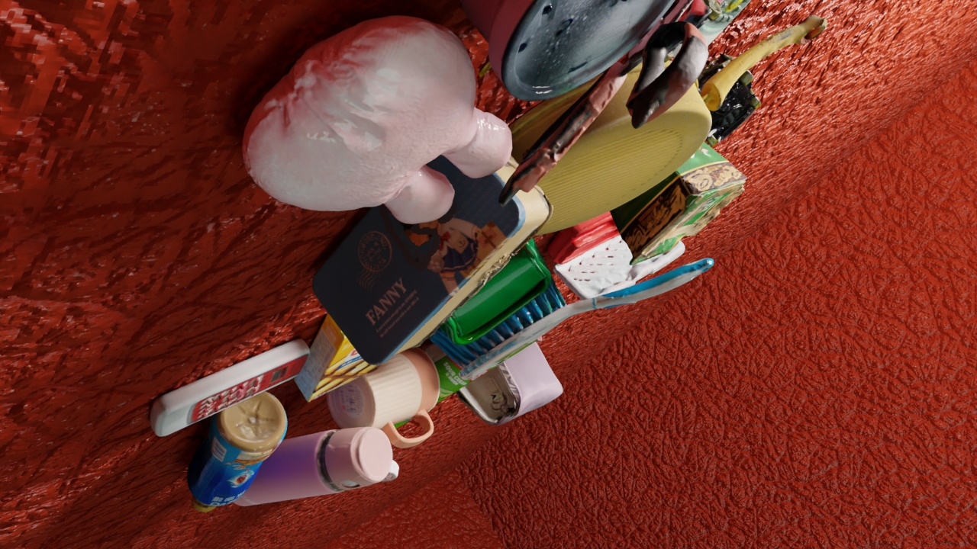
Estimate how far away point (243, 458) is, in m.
0.662
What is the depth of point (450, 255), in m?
0.466
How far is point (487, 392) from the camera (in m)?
0.851
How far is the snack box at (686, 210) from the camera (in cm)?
72.8
